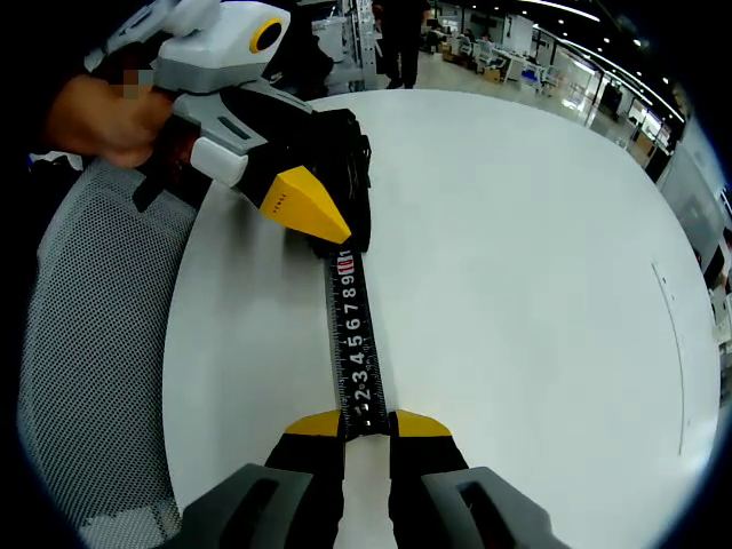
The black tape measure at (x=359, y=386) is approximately 2.2cm in width.
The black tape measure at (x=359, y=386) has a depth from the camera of 11.0cm.
